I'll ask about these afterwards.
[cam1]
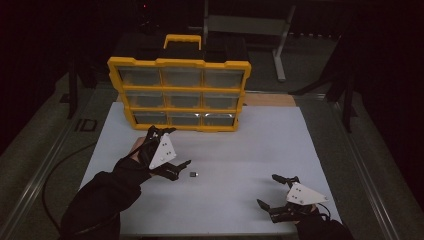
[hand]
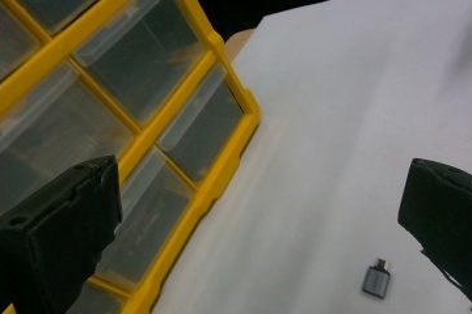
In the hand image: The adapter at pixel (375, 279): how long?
0.026 meters

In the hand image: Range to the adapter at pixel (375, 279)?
0.203 meters

